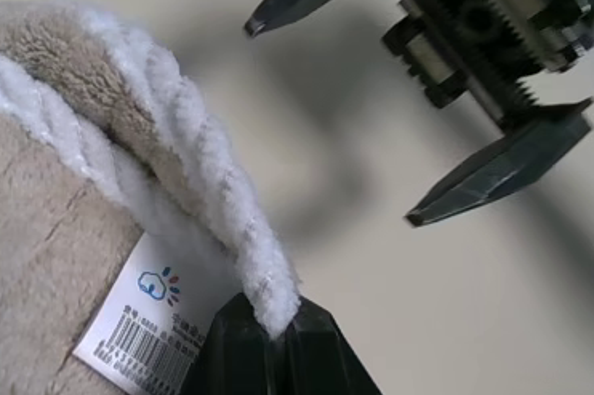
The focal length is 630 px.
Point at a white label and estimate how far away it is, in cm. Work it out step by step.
Location: (144, 338)
Endpoints: (119, 385), (190, 260)
Size in pixels = √((190 − 119)² + (385 − 260)²) = 144 px
True size ≈ 2.9 cm
Depth = focal length × true size / size in pixels = 630 × 2.9 / 144 = 12.7 cm
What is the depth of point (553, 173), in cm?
37.6
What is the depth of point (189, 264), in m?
0.128
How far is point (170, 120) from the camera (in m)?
0.125
